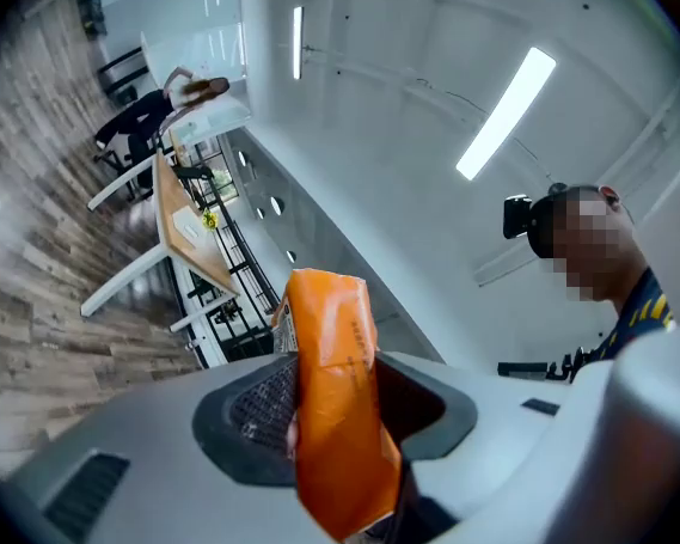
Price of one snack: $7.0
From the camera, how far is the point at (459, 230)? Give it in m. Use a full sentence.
The camera is separated from the point at (459, 230) by 2.28 meters.
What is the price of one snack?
One snack costs $7.0.
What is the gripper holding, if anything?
The gripper is holding a shiny orange packet.
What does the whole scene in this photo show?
The photo shows a tilted, wide-angle view of a bright indoor room with white walls, long ceiling lights and a wood-look floor. An orange packet is held in the gripper in the foreground, and a person with a device strapped to their head is on the right. Another person is near a wooden-topped table with white legs in the background.
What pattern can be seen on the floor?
Wood-grain planks
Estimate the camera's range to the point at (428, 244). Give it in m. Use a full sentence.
The estimated depth of the point at (428, 244) from the camera is 2.50 meters.
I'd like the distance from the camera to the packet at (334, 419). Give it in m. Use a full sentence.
Seen from the camera, the packet at (334, 419) lies at a depth of 0.08 meters.
